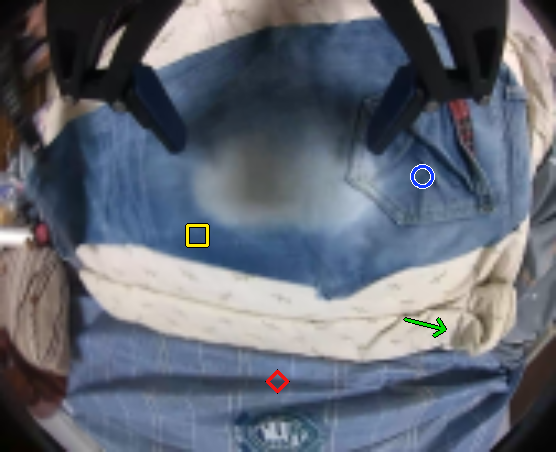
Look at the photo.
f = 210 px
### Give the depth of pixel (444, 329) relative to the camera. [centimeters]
~22.3 centimeters

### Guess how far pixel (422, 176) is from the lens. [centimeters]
~13.0 centimeters

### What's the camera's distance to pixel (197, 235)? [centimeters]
~18.4 centimeters

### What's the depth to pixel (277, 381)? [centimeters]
~25.7 centimeters

